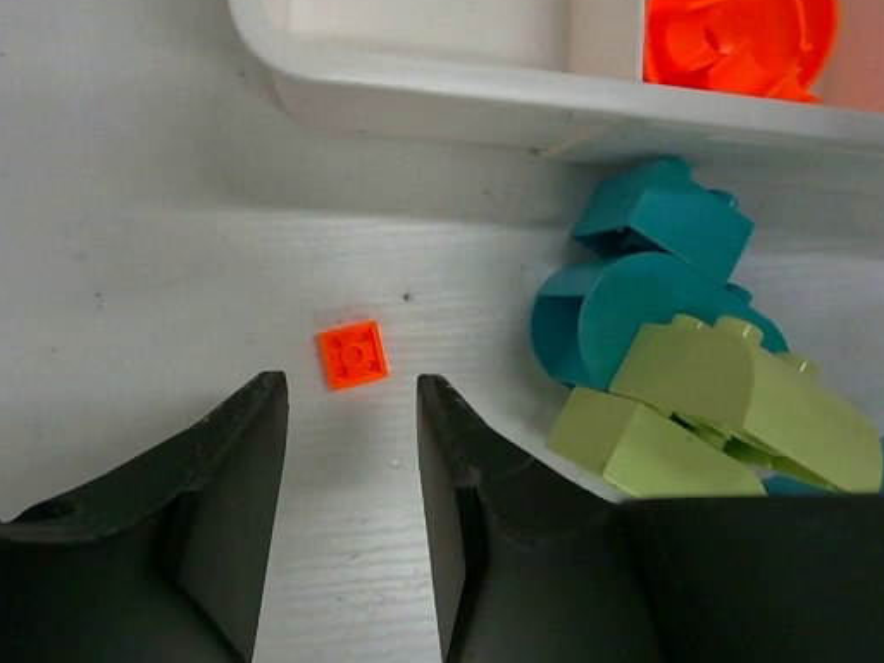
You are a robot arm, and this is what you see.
(1) Pushing the cyan lego seen at x=652, y=209 in a straight line until it touches the small orange-red lego seen at x=354, y=357: which way does the cyan lego seen at x=652, y=209 travel in the camera's view, left or right?
A) right B) left
Solution: B) left
(2) Sweeping the gripper from the image's left edge toward its right edge, which object does it meet first, the small orange-red lego seen at x=354, y=357 or the cyan lego seen at x=652, y=209?
A) the small orange-red lego B) the cyan lego
Solution: A) the small orange-red lego
